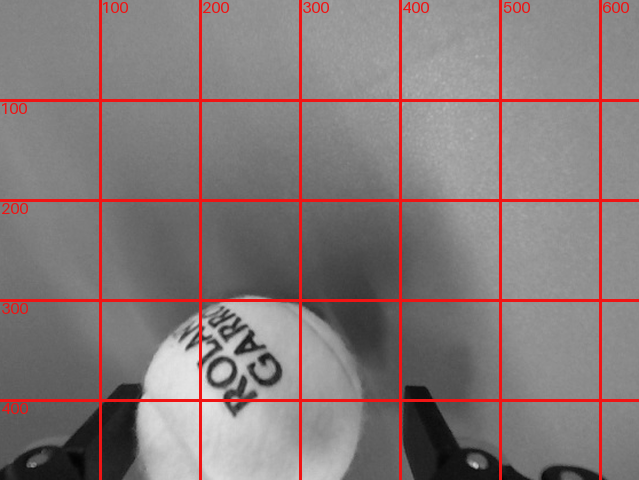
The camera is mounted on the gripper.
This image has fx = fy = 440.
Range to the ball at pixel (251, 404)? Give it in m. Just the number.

0.115

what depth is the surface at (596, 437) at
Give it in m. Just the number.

0.156

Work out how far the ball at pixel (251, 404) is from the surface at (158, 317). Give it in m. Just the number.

0.073

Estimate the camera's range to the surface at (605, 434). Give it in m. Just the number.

0.156

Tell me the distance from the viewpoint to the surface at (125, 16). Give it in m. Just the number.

0.155

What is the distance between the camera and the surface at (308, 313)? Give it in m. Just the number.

0.144

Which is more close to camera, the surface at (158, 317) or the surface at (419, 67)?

surface at (419, 67)

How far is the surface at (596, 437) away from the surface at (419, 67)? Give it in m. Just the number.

0.141

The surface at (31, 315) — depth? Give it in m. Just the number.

0.178

